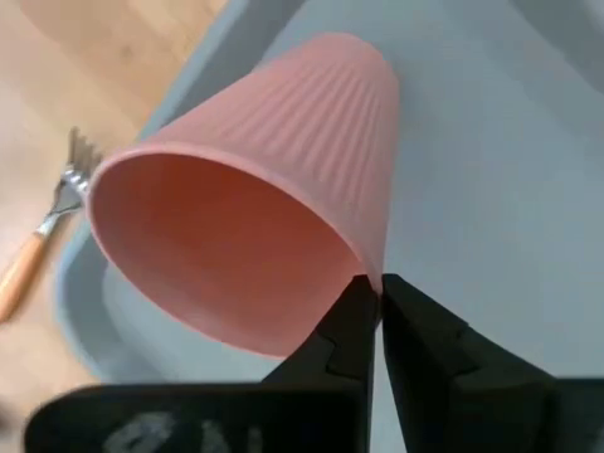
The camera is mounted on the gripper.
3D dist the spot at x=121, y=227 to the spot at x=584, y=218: 19 cm
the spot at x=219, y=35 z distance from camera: 19 cm
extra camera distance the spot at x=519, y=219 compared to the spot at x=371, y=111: 4 cm
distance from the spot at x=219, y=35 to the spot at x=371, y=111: 9 cm
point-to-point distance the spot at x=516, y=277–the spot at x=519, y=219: 3 cm
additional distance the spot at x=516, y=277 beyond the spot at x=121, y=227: 7 cm
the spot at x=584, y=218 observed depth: 17 cm
